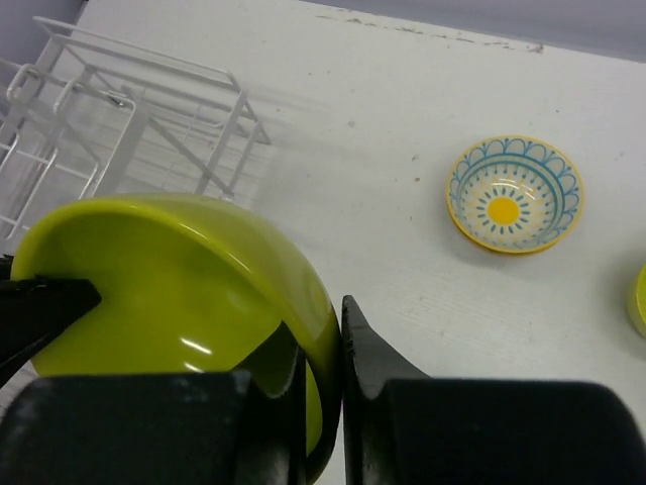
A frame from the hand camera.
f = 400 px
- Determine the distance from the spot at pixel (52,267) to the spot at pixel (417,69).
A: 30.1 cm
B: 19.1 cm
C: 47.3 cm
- C: 47.3 cm
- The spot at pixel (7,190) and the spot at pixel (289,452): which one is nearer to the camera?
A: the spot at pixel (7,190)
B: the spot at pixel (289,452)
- B: the spot at pixel (289,452)
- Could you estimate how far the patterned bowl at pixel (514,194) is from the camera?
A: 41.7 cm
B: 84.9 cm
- A: 41.7 cm
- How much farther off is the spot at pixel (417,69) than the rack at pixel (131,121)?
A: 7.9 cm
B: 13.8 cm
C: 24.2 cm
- C: 24.2 cm
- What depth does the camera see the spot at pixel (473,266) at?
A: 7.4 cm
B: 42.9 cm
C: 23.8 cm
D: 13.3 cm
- B: 42.9 cm
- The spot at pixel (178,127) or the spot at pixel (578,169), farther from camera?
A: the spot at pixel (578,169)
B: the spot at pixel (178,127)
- B: the spot at pixel (178,127)
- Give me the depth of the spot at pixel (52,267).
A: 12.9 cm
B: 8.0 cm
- A: 12.9 cm
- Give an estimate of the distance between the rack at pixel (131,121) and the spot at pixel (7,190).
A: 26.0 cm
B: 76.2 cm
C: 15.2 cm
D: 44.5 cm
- D: 44.5 cm
